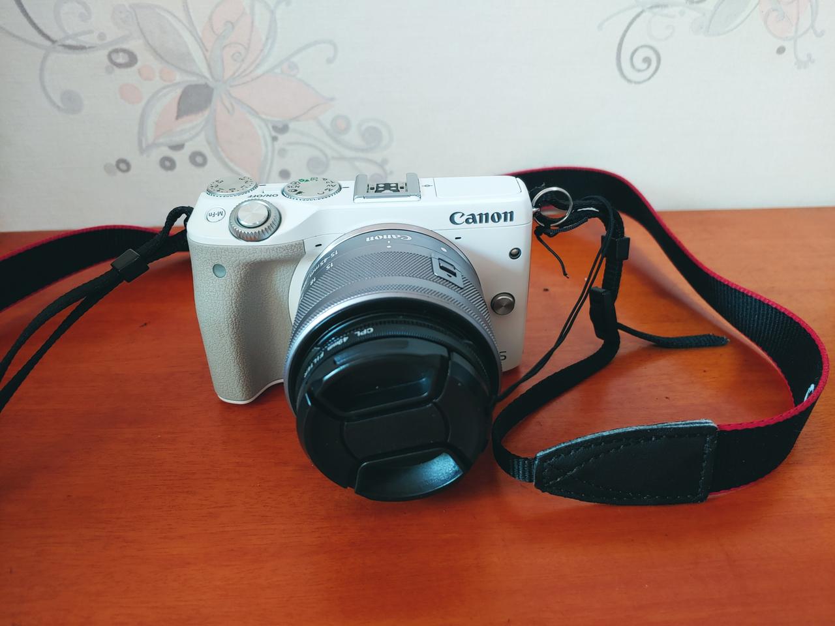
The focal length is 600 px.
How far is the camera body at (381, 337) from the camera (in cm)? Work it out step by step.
Opposite edges: (194, 309), (527, 309)
Physical size ≈ 10.3 cm
Size in pixels = 527 - 194 = 333 px
Depth = focal length × physical size / size in pixels = 600 × 10.3 / 333 = 18.6 cm
